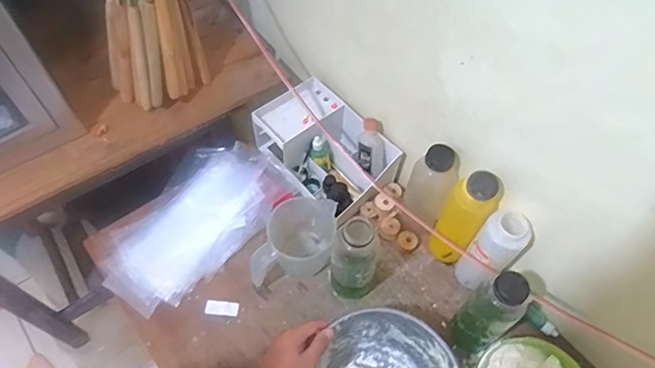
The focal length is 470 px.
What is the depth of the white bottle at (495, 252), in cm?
68.6
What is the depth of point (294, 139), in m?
0.779
